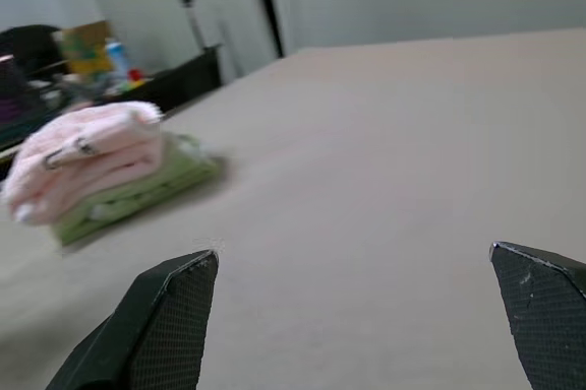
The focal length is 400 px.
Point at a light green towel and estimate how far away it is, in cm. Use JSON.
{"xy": [185, 167], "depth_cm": 42.9}
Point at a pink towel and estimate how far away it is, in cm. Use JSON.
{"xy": [91, 150], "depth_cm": 37.6}
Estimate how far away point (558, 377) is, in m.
0.075
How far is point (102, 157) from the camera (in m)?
0.391
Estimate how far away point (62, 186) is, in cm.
38.5
